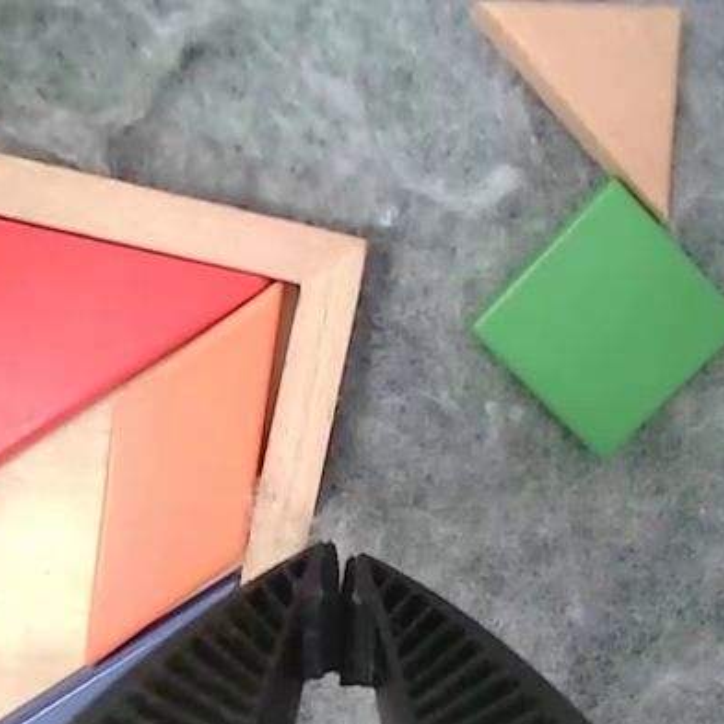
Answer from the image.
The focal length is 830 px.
Suppose the green square and a cup placed at the exact middle of the image trade positions. Which way does the cup travel, right or left?
right

From the middle of the image, which direction, right or left, should a sideways sweep go so that it meets the tan triangle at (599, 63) on its way to the border?
right

